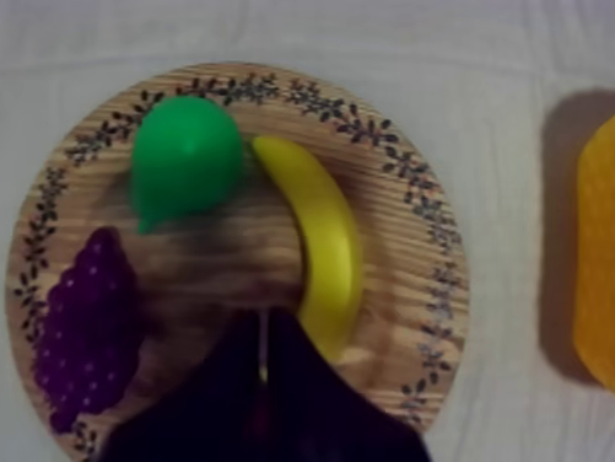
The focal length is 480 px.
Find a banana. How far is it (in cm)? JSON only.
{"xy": [328, 252], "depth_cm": 26.0}
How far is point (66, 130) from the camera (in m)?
0.300
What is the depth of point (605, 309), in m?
0.228
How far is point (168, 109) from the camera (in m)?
0.246
